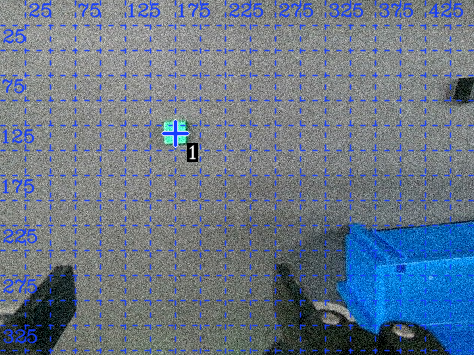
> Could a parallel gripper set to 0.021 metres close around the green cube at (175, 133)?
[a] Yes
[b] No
b
